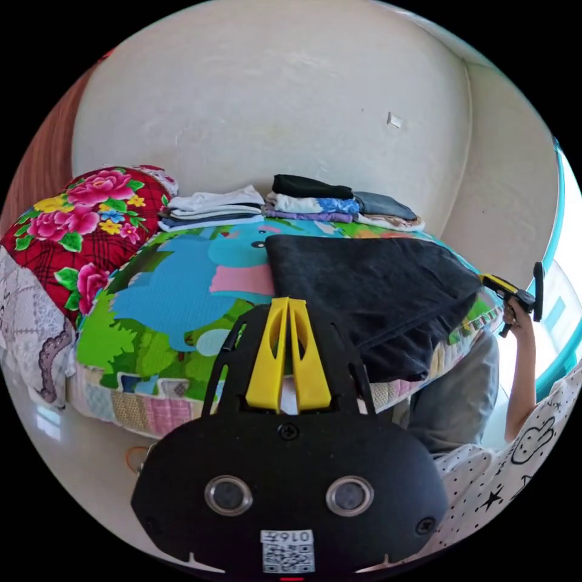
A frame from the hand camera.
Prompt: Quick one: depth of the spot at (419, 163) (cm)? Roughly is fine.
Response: 98 cm

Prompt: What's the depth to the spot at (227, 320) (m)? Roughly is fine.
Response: 0.30 m

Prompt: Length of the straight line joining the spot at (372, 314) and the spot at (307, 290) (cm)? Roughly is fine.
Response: 13 cm

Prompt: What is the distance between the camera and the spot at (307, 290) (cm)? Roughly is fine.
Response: 32 cm

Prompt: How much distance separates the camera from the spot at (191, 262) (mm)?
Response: 432 mm

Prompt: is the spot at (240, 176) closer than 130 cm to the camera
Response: Yes

